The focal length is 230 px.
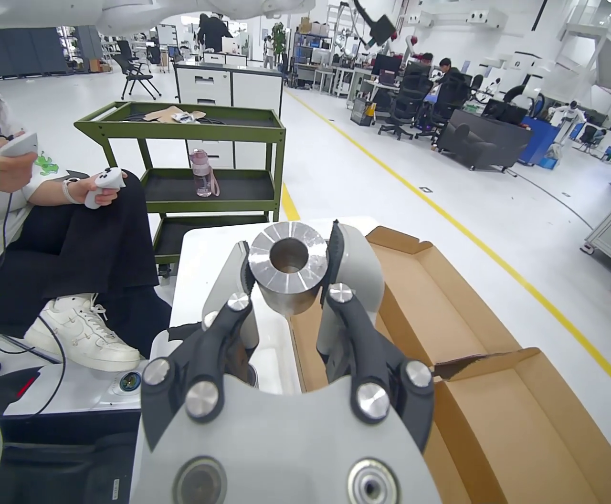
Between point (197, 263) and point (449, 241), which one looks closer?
point (197, 263)

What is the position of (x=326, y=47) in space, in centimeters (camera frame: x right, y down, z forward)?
(64.6, -445.3, 510.3)

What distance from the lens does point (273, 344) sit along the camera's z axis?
1.365 feet

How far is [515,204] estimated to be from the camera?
89.34 inches

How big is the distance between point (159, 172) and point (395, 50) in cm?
432.7

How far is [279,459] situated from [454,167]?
367.4 cm

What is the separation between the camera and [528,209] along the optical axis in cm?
221.7

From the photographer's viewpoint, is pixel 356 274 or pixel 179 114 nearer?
pixel 356 274

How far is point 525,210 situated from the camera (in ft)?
7.154

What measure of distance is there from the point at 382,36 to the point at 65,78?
6897mm

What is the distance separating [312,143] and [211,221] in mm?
2158

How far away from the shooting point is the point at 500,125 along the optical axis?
2490mm

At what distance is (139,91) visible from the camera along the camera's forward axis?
380.5cm

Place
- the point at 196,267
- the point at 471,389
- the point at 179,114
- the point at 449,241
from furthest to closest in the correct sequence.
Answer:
1. the point at 449,241
2. the point at 179,114
3. the point at 196,267
4. the point at 471,389

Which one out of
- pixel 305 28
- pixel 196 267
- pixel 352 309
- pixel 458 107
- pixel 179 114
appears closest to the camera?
pixel 352 309

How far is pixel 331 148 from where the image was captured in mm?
2962

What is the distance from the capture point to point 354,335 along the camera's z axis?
74 millimetres

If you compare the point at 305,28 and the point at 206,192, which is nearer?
the point at 206,192

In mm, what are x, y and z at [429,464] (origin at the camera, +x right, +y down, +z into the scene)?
(191, 329, 299)

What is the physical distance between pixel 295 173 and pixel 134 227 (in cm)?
188.0

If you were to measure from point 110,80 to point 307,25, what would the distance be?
4391 millimetres

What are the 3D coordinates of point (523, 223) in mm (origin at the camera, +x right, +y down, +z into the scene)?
(2109, -151, 1985)

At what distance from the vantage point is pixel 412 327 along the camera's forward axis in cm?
39.5
